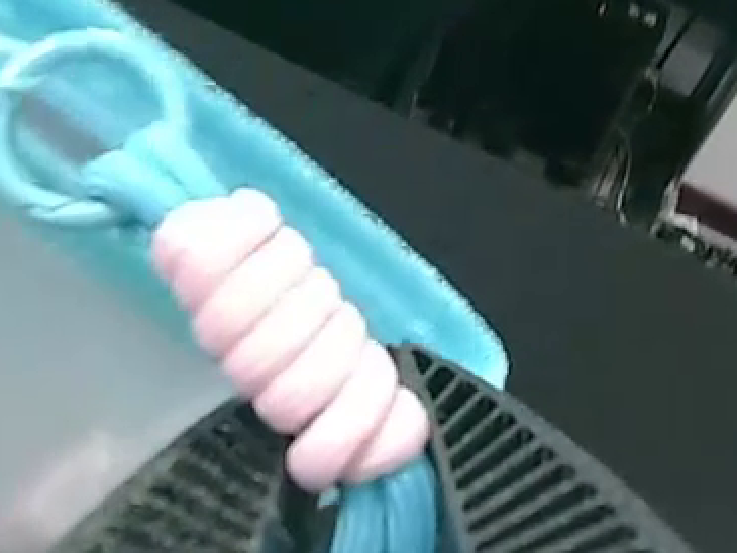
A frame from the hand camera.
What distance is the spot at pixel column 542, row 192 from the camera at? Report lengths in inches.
19.4
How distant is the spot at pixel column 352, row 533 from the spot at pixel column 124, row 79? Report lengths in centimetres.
6.4
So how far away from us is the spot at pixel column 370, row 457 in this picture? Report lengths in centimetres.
10.6
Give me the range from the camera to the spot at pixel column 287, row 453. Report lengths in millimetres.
108
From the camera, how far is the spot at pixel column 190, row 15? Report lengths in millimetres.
530
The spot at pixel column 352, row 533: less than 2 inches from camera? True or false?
false
